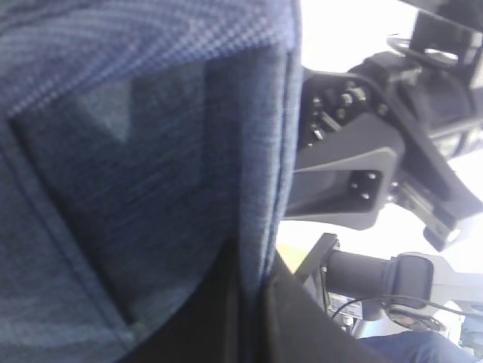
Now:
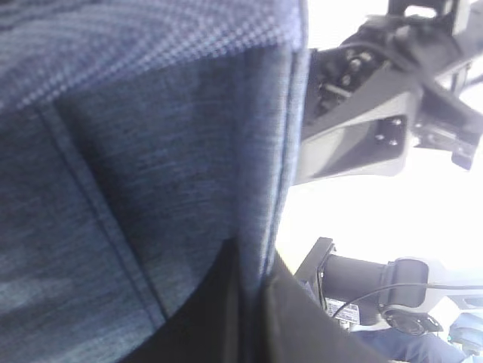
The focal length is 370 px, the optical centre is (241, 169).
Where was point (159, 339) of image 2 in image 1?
on the gripper
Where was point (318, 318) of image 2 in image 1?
on the gripper
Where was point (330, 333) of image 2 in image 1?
on the gripper
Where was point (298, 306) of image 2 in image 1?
on the gripper
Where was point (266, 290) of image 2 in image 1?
on the gripper
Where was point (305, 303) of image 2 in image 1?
on the gripper
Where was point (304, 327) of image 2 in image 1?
on the gripper
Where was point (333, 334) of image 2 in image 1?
on the gripper
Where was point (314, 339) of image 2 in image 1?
on the gripper
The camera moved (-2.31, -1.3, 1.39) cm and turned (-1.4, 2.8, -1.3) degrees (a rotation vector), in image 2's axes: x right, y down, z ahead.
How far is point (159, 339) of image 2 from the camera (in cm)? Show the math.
Match in image 1: it moves with the camera, so can't triangulate
Depth by eye: about 6.8 cm
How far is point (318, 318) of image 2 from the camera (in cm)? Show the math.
Match in image 1: it moves with the camera, so can't triangulate
Depth by eye: about 7.6 cm
